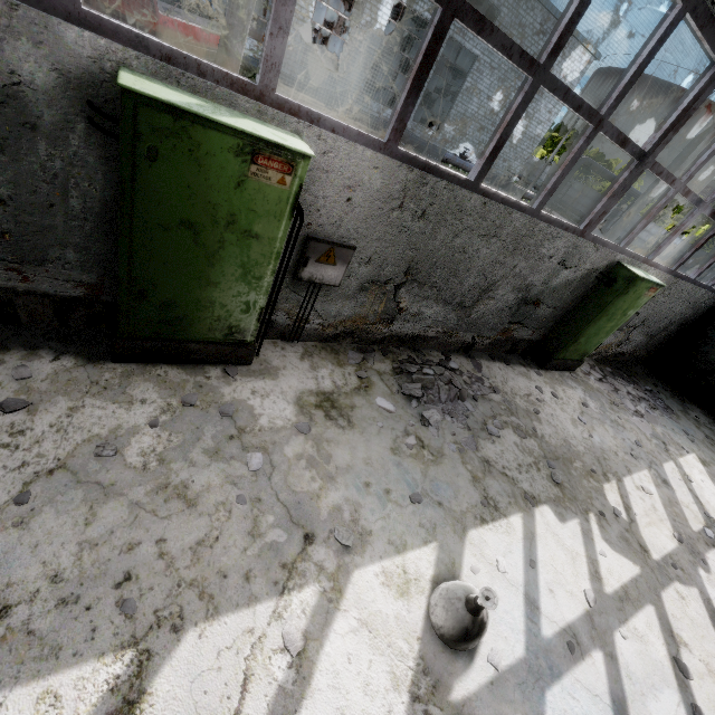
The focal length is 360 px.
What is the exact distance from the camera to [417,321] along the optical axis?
5809 mm

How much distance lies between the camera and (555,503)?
16.0 ft

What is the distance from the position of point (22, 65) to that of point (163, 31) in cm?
517

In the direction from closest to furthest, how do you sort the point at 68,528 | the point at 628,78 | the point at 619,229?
the point at 68,528, the point at 628,78, the point at 619,229

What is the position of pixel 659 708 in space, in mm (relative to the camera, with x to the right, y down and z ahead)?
(2855, 3319, 3377)

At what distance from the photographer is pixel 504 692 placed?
2938 millimetres

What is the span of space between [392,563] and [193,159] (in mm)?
3798

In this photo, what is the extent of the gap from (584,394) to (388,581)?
6.74 m

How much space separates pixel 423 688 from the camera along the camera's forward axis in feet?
8.95

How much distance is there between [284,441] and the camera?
381 cm

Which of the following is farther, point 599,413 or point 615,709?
point 599,413

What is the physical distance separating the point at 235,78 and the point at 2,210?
2.13 meters

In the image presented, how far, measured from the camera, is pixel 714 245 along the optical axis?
120 feet

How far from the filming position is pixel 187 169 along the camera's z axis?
2.70 meters

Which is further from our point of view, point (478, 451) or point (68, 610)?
point (478, 451)

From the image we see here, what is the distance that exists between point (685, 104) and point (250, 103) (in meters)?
5.64

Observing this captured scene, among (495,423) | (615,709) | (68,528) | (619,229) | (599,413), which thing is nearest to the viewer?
(68,528)

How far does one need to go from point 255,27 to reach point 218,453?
1141 inches

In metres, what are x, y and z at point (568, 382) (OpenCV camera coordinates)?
(4.69, 0.56, 7.96)

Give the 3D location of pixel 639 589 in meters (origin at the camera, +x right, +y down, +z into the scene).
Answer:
(3.45, 2.83, 4.37)

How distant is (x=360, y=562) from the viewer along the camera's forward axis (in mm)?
3219

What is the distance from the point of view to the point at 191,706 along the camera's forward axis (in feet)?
7.13

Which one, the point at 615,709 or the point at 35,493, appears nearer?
the point at 35,493
